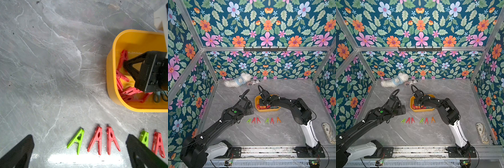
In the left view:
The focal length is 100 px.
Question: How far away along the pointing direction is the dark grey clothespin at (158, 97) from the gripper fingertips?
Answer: 144mm or so.

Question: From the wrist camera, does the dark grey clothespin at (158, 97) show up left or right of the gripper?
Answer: I'd say right.

